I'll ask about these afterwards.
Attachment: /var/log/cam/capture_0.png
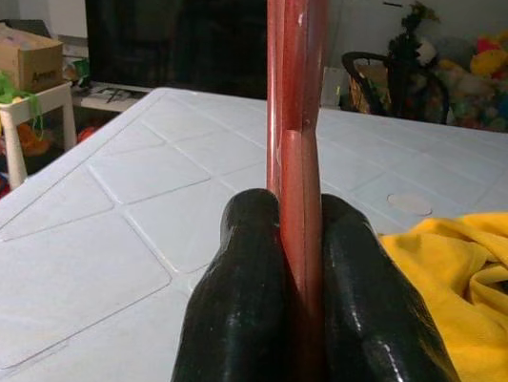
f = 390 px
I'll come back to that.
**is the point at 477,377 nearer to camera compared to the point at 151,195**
yes

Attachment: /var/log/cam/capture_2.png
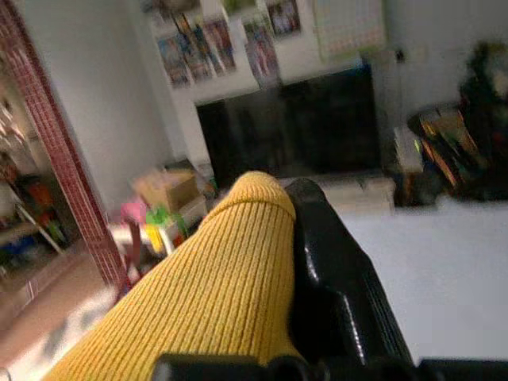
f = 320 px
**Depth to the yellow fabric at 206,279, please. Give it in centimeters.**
6.9

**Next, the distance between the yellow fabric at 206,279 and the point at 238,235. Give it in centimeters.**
1.2

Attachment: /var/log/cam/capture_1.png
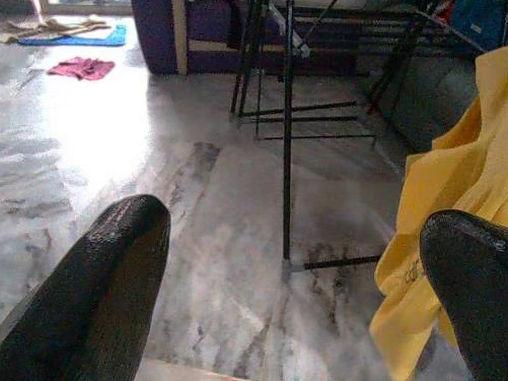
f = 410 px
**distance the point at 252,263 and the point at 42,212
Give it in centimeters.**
60.4

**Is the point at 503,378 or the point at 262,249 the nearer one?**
point at 503,378

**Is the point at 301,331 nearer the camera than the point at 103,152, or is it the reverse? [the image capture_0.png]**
point at 301,331

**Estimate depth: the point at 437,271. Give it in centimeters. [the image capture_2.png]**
46.7

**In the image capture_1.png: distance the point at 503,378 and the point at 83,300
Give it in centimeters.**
7.2

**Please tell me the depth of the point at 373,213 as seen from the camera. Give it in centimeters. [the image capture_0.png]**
38.3

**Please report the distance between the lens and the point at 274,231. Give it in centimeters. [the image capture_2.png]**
7.0

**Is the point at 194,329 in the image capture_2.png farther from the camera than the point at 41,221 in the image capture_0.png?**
no

